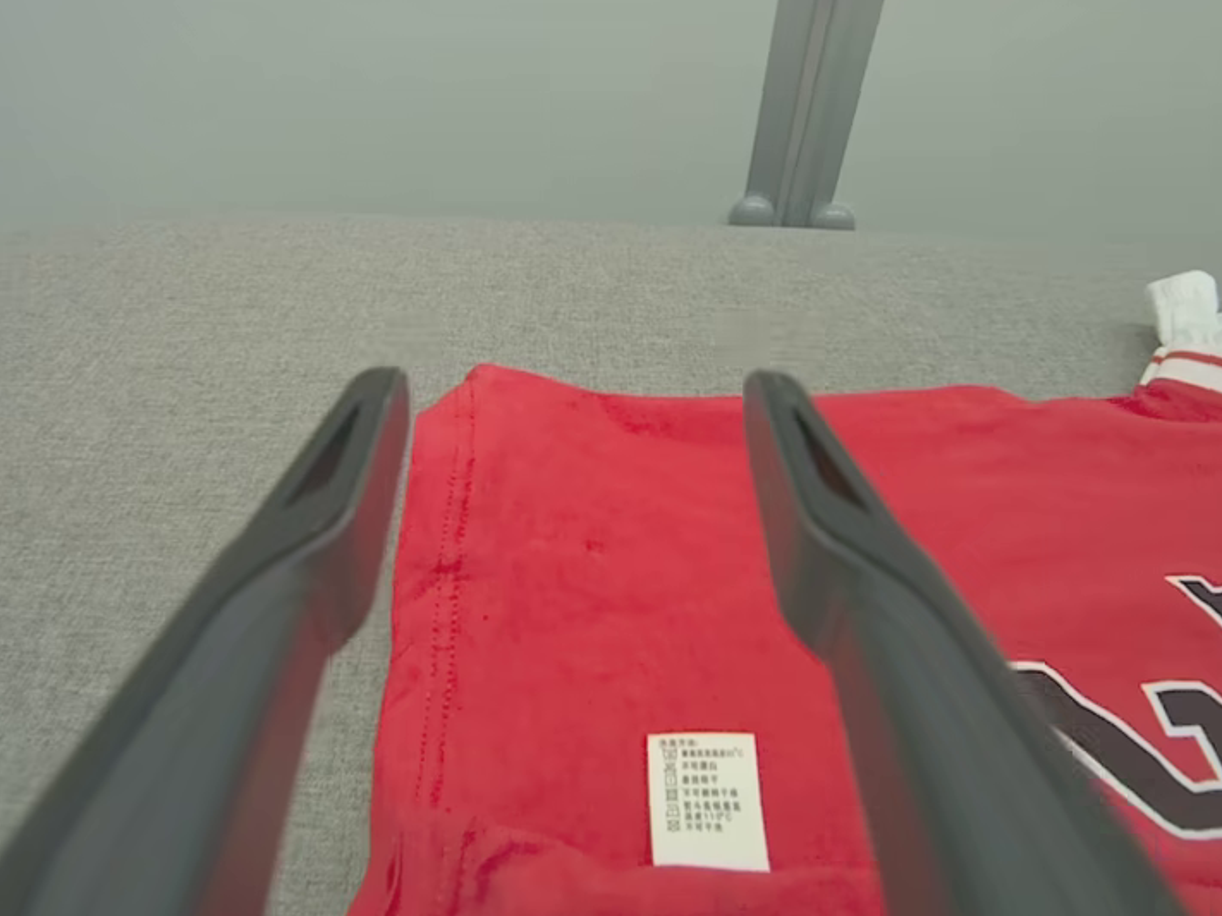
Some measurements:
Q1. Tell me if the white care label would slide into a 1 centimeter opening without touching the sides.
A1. no

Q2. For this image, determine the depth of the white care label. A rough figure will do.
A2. 20 centimeters

